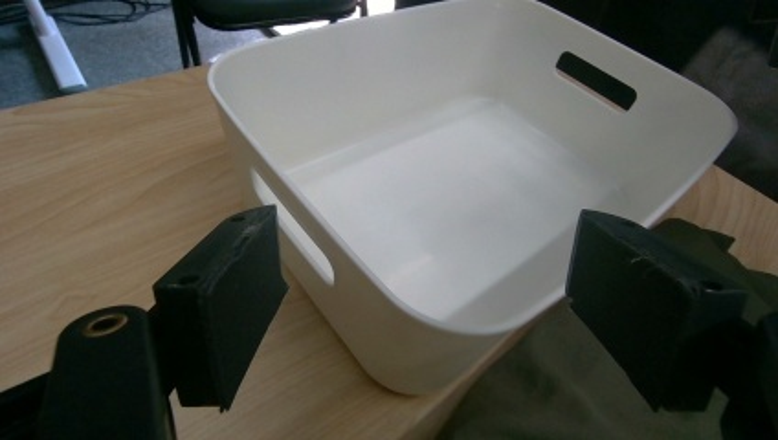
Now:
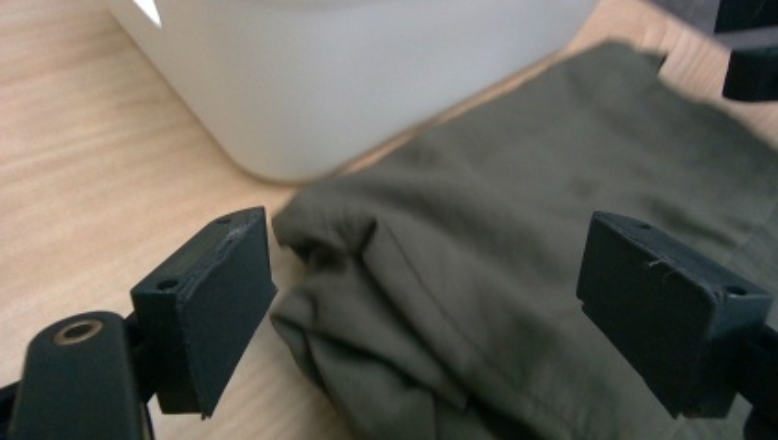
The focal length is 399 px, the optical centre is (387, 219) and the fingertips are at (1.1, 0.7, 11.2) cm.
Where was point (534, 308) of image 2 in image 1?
out of view
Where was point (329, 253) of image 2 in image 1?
out of view
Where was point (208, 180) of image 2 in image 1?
[342, 387]
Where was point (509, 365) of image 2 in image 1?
out of view
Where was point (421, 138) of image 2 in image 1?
[529, 350]
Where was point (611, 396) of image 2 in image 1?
out of view
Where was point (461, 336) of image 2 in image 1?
out of view
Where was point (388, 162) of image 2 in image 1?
[509, 382]
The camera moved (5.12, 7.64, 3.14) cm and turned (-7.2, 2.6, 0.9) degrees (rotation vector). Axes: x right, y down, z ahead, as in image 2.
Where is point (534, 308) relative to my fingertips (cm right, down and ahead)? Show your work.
Same point in image 1: out of view, so can't triangulate
Depth by eye ≈ 12.0 cm
Right of the camera = (x - centre x) * depth / focal length = (534 - 387) * 12.0 / 399 = 4.4 cm
Down from the camera = (y - centre y) * depth / focal length = (308 - 219) * 12.0 / 399 = 2.7 cm
Offset = (right, down, depth) - fingertips = (4.4, 2.7, 12.0) - (1.1, 0.7, 11.2) = (3.3, 2.0, 0.8) cm
Is that point where the fingertips would close? no
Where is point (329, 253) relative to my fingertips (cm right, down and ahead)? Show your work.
Same point in image 1: out of view, so can't triangulate
Depth by eye ≈ 12.5 cm
Right of the camera = (x - centre x) * depth / focal length = (329 - 387) * 12.5 / 399 = -1.8 cm
Down from the camera = (y - centre y) * depth / focal length = (253 - 219) * 12.5 / 399 = 1.1 cm
Offset = (right, down, depth) - fingertips = (-1.8, 1.1, 12.5) - (1.1, 0.7, 11.2) = (-2.9, 0.4, 1.3) cm
Is that point where the fingertips would close? maybe
